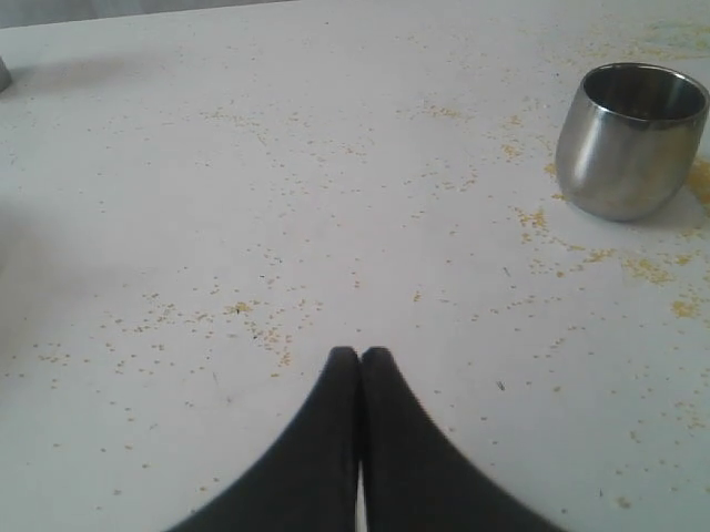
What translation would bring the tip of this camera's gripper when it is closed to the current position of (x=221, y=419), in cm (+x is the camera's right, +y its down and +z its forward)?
(-6.3, 5.1, 13.7)

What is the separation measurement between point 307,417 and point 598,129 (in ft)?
0.91

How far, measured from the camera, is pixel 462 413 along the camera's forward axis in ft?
0.82

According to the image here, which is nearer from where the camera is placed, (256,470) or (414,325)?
(256,470)

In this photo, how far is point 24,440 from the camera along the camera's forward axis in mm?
255

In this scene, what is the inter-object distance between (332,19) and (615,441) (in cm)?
51.5

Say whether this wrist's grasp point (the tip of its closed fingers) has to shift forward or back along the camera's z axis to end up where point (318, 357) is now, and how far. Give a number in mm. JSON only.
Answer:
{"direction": "forward", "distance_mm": 159}

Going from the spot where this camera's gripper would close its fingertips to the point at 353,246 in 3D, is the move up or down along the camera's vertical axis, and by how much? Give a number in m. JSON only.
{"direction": "up", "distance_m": 0.029}

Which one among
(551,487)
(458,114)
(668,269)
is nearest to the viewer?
(551,487)

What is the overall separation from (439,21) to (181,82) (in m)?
0.27

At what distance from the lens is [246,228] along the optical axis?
358mm

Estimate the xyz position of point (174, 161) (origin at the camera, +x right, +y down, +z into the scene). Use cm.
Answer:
(-13.8, -6.2, 42.3)

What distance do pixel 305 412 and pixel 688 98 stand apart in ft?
1.04

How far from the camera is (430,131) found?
16.97 inches

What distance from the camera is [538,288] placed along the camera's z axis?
1.001ft

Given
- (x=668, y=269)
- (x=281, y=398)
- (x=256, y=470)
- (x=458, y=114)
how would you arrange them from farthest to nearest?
(x=458, y=114)
(x=668, y=269)
(x=281, y=398)
(x=256, y=470)

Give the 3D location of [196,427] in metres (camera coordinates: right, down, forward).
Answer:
(-0.072, 0.086, 0.254)

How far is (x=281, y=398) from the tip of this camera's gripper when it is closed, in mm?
154

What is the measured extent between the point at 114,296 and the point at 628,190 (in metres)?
0.30

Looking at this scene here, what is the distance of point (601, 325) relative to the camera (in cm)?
28.5

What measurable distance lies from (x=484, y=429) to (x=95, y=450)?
17.5 cm

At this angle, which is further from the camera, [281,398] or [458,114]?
[458,114]

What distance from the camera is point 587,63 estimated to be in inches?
19.40

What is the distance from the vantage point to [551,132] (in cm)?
41.9

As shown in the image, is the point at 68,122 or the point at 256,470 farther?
the point at 68,122

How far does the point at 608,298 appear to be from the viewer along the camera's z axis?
0.30 m

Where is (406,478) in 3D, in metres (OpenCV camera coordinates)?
(0.007, 0.030, 0.070)
